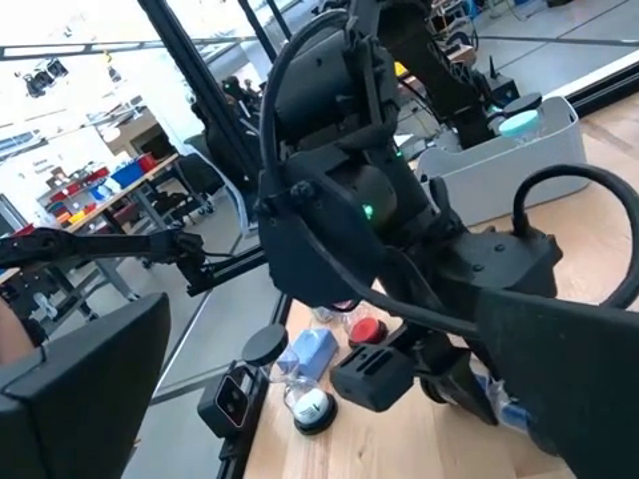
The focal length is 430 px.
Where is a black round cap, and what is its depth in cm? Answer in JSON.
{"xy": [265, 346], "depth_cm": 38.1}
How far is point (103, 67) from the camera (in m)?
4.736
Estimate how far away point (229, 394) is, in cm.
45.1
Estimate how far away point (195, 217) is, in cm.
527.7
